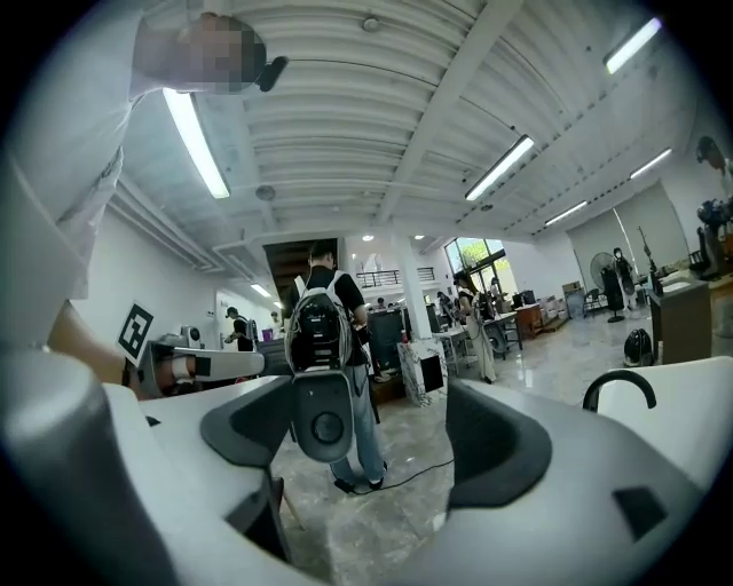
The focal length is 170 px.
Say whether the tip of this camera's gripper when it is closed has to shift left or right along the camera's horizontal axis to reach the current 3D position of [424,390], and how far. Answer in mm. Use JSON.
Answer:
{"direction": "right", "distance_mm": 700}

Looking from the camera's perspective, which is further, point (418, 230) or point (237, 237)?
point (418, 230)

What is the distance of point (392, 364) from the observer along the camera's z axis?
2582 mm

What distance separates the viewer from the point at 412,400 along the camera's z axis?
6.749ft

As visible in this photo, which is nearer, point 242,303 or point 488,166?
point 488,166

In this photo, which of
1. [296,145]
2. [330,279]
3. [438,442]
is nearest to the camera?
[330,279]

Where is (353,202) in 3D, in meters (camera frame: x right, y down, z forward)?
(-0.213, -1.346, 2.387)

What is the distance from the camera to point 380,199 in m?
2.420

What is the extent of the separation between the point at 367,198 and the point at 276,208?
1311 mm

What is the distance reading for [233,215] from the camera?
2008 millimetres

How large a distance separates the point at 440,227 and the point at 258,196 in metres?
3.125

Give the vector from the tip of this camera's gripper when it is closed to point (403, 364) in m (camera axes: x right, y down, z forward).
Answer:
(0.503, 0.939, 2.153)

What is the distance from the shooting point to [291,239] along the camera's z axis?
2.571 m

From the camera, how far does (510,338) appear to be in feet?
10.310

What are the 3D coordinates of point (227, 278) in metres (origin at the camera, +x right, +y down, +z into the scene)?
(-3.286, -0.329, 3.401)

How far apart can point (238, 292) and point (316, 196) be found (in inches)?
135.55

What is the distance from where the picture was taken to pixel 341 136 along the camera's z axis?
1356 mm

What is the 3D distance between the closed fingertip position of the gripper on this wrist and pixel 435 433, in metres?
1.863

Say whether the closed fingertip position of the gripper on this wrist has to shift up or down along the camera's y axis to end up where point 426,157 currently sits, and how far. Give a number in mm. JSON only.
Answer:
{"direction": "up", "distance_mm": 1691}

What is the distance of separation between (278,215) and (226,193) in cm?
105.6

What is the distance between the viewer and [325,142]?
1384mm

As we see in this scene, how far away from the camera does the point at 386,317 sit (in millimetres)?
2721

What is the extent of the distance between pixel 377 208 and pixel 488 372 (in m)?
2.947

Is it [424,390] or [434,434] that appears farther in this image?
[424,390]

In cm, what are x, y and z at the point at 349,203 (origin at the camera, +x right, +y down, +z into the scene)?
(-26.5, -133.6, 240.1)

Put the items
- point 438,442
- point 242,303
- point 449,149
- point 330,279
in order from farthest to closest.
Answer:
point 242,303
point 449,149
point 438,442
point 330,279

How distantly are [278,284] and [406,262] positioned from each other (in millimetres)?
2537
